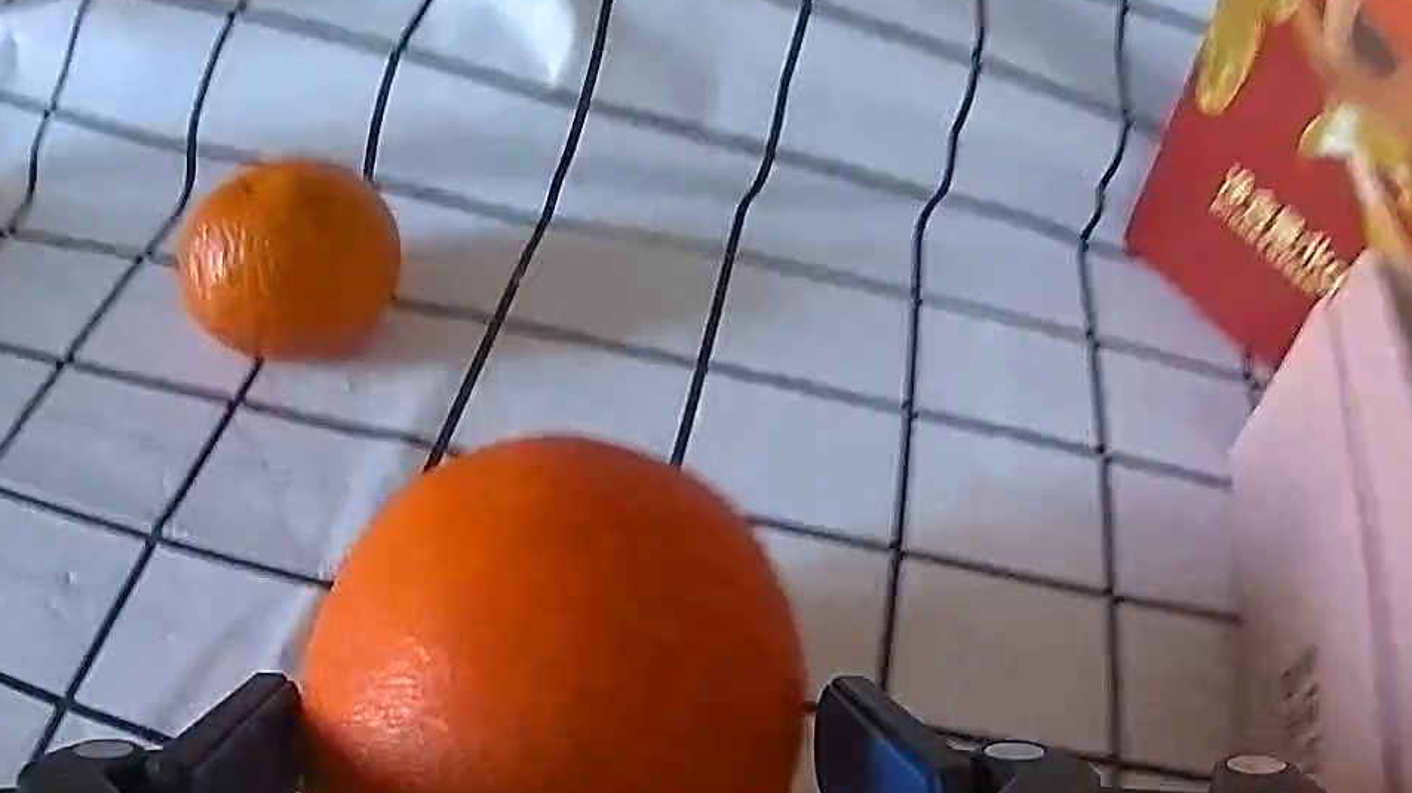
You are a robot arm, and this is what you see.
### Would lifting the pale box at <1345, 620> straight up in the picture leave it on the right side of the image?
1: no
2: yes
2

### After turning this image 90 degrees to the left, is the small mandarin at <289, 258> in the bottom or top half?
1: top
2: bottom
2

